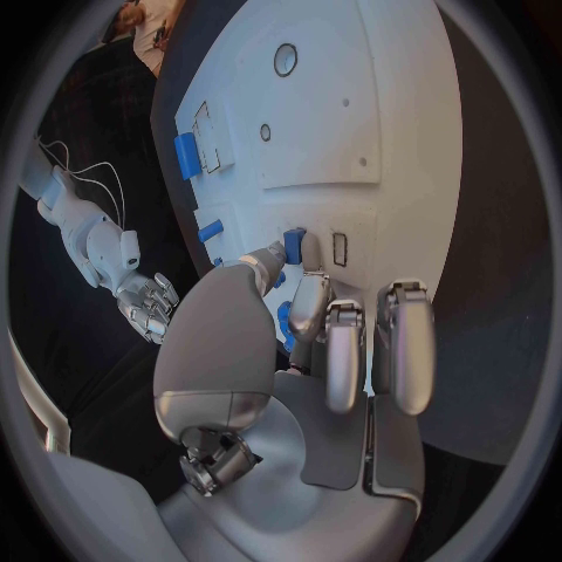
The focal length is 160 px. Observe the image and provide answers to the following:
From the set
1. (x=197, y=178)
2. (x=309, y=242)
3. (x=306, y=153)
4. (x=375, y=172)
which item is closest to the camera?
(x=375, y=172)

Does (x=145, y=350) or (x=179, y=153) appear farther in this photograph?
(x=145, y=350)

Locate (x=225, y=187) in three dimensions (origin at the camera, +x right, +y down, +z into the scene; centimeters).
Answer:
(-8.2, -10.6, 20.2)

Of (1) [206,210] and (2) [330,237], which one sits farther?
(1) [206,210]

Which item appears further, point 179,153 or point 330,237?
point 179,153

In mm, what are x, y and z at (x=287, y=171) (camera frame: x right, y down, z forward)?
(3, -73, 120)

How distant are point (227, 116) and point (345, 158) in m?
0.145

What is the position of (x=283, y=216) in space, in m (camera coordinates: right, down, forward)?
(0.000, -0.051, 0.148)

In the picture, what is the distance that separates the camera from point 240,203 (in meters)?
0.194

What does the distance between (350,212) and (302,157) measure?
0.158 feet

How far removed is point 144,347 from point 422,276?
132.9 cm

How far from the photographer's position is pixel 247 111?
0.113m

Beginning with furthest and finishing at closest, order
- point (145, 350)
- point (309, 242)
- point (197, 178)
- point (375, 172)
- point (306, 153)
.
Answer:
point (145, 350) → point (197, 178) → point (309, 242) → point (306, 153) → point (375, 172)

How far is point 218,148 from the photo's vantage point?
14.7 centimetres

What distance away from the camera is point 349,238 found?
11.3 centimetres

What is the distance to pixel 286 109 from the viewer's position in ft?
0.305

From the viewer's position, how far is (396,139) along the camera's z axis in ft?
0.213

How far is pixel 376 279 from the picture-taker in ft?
0.389

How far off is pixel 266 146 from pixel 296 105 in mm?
41

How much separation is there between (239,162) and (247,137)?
0.096 feet

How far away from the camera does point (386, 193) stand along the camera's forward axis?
0.084 meters

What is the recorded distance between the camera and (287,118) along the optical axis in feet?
0.317

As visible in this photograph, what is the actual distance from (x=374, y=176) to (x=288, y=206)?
7.7 centimetres
